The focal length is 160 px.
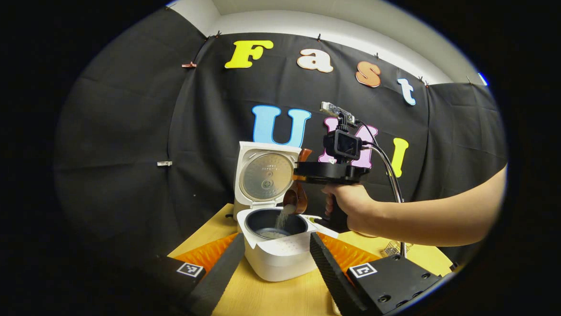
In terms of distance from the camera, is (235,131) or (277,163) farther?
(235,131)

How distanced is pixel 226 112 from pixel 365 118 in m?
0.818

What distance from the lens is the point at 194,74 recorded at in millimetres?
747

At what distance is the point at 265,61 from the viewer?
2.505 ft

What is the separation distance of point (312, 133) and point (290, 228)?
0.561m

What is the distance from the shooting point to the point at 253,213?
0.492 metres

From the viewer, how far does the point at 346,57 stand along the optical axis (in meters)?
0.727

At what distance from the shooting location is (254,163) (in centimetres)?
48.3

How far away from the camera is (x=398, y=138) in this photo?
2.500ft

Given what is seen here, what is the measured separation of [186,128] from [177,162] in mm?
246

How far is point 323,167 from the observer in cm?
26.2

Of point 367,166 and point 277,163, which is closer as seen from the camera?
point 277,163

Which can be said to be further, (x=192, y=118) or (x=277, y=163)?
(x=192, y=118)

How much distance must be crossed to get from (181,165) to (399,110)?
1454mm

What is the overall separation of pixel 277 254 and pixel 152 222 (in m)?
0.858

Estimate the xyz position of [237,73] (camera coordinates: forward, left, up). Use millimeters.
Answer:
(779, 257, 592)

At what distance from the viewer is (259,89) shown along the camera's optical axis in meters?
0.793

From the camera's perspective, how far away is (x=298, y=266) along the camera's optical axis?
299 mm

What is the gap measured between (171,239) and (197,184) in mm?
555

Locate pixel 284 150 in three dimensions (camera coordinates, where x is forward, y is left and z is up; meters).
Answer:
(0.492, -0.014, 0.029)

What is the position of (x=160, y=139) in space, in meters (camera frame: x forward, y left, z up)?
(0.683, 0.695, 0.136)
